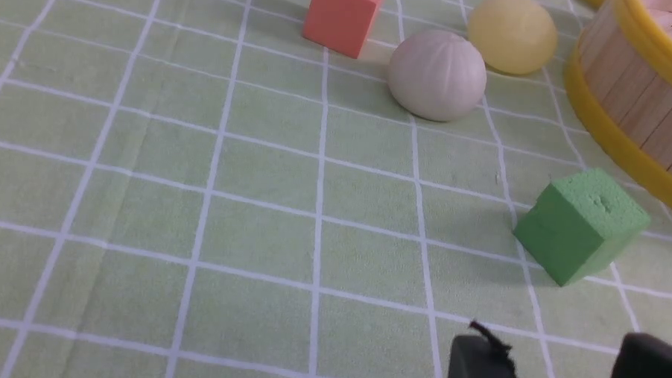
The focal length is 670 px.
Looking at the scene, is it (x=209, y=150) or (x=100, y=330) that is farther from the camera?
(x=209, y=150)

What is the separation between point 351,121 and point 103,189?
13.4 cm

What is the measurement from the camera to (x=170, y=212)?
0.860ft

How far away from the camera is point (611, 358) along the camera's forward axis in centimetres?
28.3

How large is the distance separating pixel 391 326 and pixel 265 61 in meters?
0.17

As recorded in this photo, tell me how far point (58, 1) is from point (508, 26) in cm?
25.1

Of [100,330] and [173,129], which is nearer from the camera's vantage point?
[100,330]

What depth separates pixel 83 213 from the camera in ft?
0.81

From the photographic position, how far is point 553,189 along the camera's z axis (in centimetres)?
29.8

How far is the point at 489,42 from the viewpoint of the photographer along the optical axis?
410 mm

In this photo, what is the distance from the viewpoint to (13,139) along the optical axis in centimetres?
26.2

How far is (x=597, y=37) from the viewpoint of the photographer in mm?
416

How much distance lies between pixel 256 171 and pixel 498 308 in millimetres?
118

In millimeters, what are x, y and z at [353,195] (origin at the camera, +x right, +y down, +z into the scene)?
(8, 3, 305)

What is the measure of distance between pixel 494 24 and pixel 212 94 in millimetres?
183

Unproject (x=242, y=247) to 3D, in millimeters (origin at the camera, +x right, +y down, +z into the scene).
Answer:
(-37, 23, 261)

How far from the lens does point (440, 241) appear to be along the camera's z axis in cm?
30.1

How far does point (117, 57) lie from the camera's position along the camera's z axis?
0.32 m

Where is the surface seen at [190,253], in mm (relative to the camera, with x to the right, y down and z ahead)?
(-55, 24, 251)

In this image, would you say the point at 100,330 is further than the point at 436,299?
No

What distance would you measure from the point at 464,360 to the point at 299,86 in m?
0.27

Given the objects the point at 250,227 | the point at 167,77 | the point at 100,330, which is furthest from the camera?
the point at 167,77

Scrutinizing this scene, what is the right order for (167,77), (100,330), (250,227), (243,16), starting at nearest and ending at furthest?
(100,330)
(250,227)
(167,77)
(243,16)
